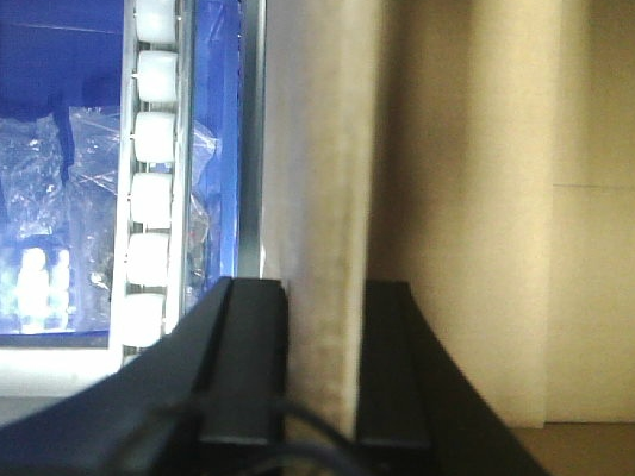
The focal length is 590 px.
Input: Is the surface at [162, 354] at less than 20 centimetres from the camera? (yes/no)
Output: yes
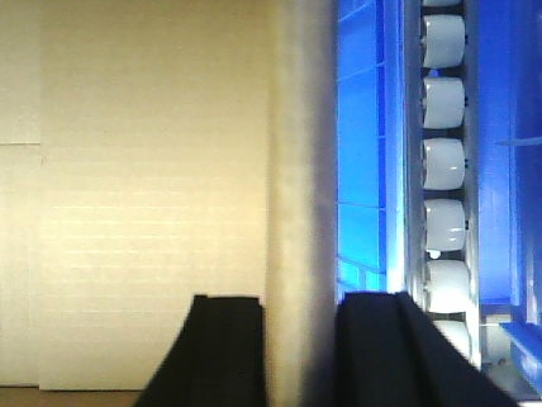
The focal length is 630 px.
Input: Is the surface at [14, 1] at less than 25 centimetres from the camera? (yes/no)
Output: no
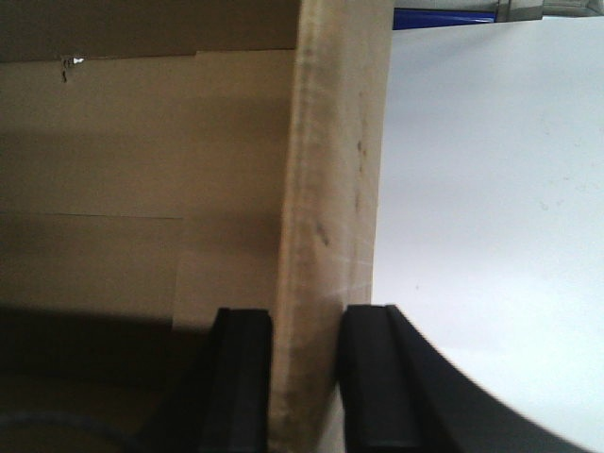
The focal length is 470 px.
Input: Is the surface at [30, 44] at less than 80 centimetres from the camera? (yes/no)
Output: yes
